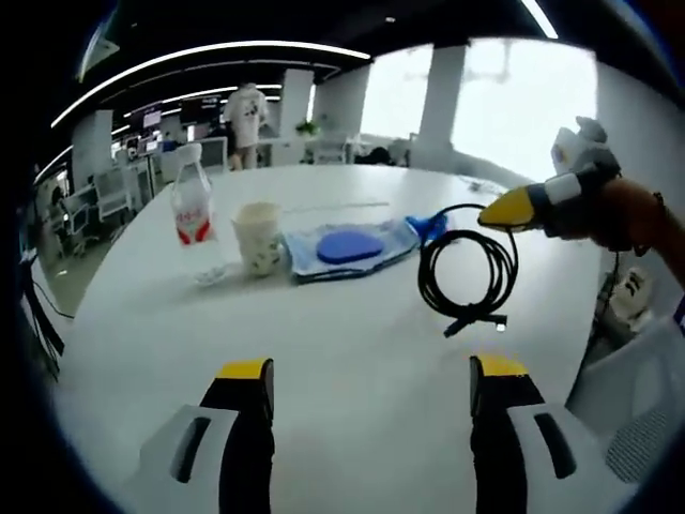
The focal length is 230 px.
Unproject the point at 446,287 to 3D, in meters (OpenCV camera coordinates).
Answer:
(0.117, 0.033, 0.313)

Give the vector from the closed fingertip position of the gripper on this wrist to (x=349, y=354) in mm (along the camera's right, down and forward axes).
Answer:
(-12, 35, 80)

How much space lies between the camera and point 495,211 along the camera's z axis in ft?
0.528

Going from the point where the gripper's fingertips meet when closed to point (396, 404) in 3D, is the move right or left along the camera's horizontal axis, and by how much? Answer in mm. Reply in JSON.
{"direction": "right", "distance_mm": 29}

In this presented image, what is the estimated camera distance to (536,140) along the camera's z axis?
5.036ft

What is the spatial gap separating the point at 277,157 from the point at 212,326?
3054 mm

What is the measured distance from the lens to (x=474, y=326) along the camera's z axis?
0.252m

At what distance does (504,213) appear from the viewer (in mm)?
156

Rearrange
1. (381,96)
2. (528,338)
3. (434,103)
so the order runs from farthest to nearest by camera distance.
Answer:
(381,96), (434,103), (528,338)

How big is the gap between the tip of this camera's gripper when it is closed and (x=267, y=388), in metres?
0.058

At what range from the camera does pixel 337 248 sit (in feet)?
1.115

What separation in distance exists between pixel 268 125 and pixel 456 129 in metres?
4.402

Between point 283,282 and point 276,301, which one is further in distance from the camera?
point 283,282

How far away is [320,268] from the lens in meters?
0.300

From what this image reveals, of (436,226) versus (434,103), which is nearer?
(436,226)

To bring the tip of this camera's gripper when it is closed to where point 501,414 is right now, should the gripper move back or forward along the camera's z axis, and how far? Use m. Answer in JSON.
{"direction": "back", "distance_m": 0.068}

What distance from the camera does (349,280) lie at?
0.301 metres

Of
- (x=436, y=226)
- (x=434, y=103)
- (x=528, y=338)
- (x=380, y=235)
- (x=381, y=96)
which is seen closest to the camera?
(x=528, y=338)

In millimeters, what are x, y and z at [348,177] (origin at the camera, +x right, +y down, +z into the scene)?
(-66, -337, 836)

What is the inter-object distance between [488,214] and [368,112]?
4477 millimetres

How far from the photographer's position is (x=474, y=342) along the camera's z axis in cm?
23.0

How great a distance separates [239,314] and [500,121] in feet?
9.150

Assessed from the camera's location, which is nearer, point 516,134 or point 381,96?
point 516,134

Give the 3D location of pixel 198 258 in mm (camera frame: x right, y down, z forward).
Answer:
(-205, -7, 225)

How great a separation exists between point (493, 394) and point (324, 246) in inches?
11.97

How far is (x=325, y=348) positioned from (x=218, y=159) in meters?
2.257

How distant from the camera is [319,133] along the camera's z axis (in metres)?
2.992
